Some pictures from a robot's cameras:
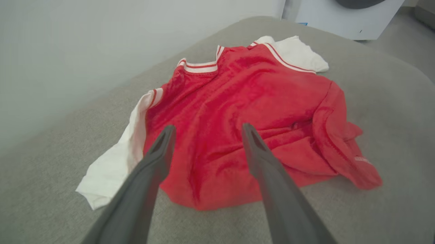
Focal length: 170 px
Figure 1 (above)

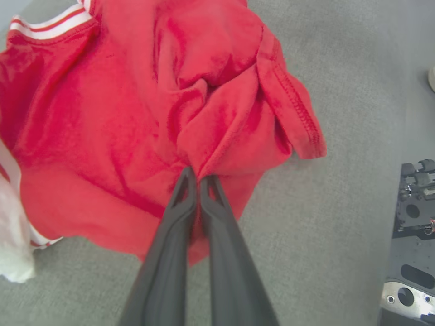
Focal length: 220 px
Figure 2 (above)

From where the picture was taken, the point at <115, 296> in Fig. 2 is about 5.8in away.
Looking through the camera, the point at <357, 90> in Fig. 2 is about 9.0in away.
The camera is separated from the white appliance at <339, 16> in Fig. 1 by 37.1in.
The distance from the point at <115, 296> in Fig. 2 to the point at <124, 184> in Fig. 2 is 3.0in.
